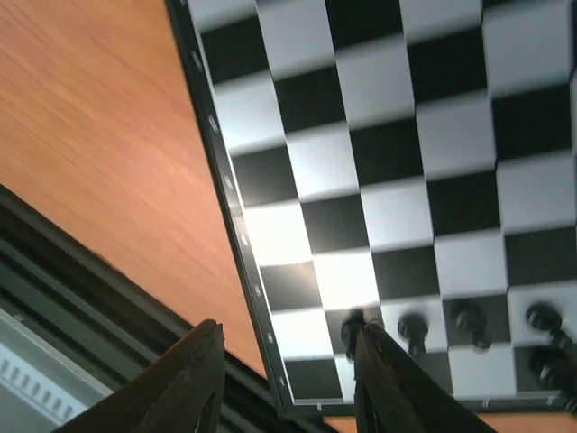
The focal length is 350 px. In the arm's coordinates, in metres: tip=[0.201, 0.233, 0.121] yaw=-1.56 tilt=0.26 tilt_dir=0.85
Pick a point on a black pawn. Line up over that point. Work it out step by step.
Black pawn: pixel (413, 328)
Where the gripper would land: (330, 230)
Error right in the image ≈ 0.046 m
Error up in the image ≈ -0.051 m
Image right, in the arm's axes = (cos(yaw), sin(yaw)) = (cos(-1.56), sin(-1.56)) = (0.011, -1.000)
Image up, in the arm's axes = (-sin(yaw), cos(yaw)) = (1.000, 0.011)
Move = error right × image right + error up × image up = 0.046 × (0.011, -1.000) + (-0.051) × (1.000, 0.011) = (-0.050, -0.047) m
New position = tip + move = (0.201, 0.233) + (-0.050, -0.047) = (0.151, 0.186) m
Length of the move = √((-0.050)² + (-0.047)²) = 0.069 m
Already lined up (within 0.02 m)? 0.069 ≥ 0.02, so no
